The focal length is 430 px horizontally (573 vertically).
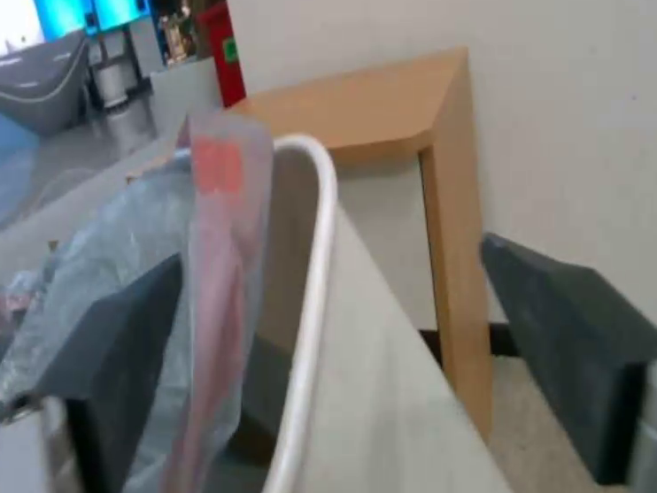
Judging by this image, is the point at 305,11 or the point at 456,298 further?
the point at 305,11

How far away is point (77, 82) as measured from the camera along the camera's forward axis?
5008 millimetres

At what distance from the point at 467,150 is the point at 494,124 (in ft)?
0.42

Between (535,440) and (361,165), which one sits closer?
(361,165)

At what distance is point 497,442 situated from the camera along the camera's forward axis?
2.417 ft

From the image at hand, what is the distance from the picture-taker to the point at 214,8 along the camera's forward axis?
1000 millimetres

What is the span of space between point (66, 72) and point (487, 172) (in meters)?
5.58

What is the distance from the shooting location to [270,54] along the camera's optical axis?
806 millimetres

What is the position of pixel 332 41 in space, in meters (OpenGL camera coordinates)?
(0.006, 0.275, -0.760)

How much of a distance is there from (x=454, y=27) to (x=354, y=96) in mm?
217

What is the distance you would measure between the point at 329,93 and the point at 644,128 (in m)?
0.47

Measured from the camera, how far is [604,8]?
0.62 m

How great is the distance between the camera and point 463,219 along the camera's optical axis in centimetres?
57.6

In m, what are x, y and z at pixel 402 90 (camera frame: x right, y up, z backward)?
(0.093, 0.150, -0.553)

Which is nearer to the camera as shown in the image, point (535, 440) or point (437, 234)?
point (437, 234)

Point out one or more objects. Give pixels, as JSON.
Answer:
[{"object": "pink band", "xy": [216, 256]}]

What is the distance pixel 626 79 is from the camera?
645mm

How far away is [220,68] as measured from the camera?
1026 millimetres
